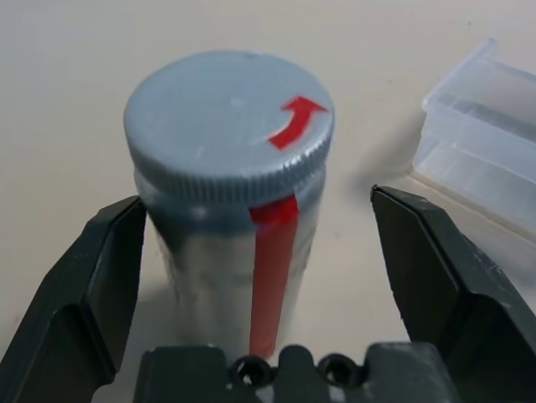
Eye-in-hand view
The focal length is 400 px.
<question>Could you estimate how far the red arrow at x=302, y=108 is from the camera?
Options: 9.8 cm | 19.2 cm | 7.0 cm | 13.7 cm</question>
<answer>9.8 cm</answer>
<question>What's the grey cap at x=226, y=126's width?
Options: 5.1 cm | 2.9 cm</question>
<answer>5.1 cm</answer>
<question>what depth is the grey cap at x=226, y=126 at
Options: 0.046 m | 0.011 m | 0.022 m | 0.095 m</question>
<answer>0.095 m</answer>
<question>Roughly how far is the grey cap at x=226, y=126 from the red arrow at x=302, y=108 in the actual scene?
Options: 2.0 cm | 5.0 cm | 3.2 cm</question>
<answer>2.0 cm</answer>
